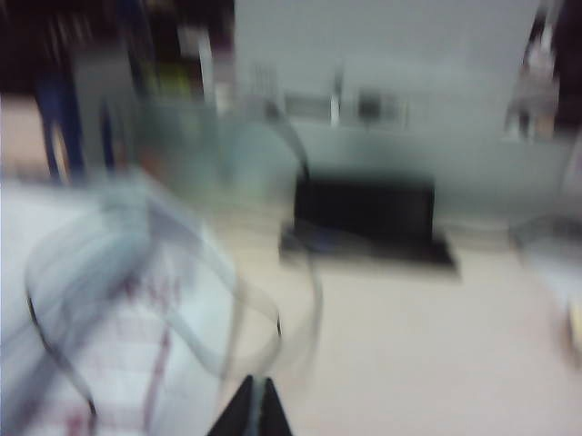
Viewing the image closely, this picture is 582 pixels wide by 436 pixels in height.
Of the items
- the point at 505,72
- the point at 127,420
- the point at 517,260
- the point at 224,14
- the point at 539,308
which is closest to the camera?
the point at 127,420

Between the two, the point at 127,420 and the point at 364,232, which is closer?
the point at 127,420

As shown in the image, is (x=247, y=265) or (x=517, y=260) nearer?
(x=247, y=265)

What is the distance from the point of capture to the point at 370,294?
0.511m

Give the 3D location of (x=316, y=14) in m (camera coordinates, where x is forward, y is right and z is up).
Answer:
(0.758, 0.033, 0.374)

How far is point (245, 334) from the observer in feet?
1.427

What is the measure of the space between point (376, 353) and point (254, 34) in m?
0.652

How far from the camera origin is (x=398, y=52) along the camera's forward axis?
29.36 inches

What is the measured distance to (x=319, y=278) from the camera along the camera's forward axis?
533 millimetres

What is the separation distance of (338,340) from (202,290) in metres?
0.156

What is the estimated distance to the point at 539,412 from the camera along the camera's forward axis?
37.2 centimetres

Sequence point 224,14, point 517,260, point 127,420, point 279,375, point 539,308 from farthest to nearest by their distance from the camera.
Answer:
point 224,14
point 517,260
point 539,308
point 279,375
point 127,420

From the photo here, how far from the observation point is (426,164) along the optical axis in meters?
0.676

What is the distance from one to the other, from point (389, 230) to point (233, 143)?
289mm

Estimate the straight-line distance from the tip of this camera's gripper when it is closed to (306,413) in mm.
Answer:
292

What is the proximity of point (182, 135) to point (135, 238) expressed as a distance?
25.1 cm

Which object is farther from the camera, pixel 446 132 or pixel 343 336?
pixel 446 132

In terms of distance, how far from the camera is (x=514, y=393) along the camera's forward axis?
390 mm

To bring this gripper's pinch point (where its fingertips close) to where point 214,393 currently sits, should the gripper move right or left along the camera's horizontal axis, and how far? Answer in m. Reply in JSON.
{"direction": "left", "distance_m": 0.064}

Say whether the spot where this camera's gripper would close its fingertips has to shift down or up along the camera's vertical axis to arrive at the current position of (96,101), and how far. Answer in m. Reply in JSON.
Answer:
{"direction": "up", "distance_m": 0.192}

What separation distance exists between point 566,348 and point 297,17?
67.4 centimetres

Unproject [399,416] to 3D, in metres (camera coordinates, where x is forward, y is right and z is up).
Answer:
(0.360, 0.087, -0.171)

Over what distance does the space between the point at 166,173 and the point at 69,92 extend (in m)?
0.226

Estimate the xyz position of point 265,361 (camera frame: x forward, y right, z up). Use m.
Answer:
(0.404, -0.032, -0.140)

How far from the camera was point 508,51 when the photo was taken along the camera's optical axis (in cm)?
71.3

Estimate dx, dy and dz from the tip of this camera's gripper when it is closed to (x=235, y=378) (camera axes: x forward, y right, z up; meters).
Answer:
(0.289, -0.050, -0.110)

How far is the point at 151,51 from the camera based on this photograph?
2.577ft
